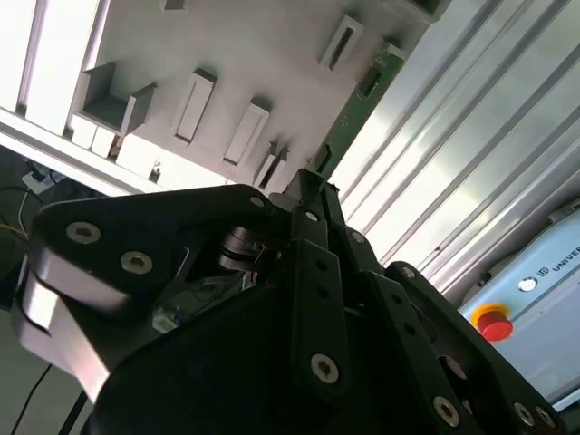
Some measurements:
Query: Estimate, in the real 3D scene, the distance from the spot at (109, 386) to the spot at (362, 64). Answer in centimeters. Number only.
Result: 27.1
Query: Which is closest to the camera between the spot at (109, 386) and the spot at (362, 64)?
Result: spot at (109, 386)
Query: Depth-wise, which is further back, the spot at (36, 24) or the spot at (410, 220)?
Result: spot at (410, 220)
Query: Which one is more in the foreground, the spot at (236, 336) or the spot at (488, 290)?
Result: spot at (236, 336)
